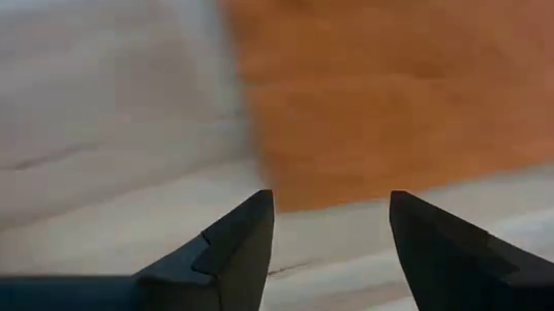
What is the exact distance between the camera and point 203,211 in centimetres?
13.4

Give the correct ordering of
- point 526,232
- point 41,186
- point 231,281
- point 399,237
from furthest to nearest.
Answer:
1. point 526,232
2. point 41,186
3. point 399,237
4. point 231,281

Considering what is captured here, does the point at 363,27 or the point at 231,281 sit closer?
the point at 231,281

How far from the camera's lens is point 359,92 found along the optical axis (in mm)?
109

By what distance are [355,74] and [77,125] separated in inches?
3.59

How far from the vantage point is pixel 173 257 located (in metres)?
0.065

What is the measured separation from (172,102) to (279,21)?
0.042 metres

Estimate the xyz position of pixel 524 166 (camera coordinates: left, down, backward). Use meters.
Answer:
(-0.102, 0.005, -0.130)

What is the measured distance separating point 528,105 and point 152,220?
148mm

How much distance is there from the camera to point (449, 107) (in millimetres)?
113

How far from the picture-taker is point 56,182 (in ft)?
0.401

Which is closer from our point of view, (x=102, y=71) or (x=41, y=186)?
(x=102, y=71)

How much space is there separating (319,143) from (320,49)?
0.034m

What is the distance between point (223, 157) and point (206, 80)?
29 millimetres

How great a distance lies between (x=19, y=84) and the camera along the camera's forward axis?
0.337ft

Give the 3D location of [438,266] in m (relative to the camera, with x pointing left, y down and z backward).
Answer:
(-0.036, 0.025, -0.073)

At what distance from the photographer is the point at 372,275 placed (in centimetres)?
16.1

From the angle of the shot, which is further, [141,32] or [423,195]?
[423,195]

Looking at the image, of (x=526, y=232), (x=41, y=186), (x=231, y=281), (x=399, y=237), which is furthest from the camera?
(x=526, y=232)

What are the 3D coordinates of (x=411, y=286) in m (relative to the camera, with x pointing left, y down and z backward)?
(-0.036, 0.035, -0.088)

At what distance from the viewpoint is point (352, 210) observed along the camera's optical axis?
0.137 meters

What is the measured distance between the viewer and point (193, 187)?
12.8 cm
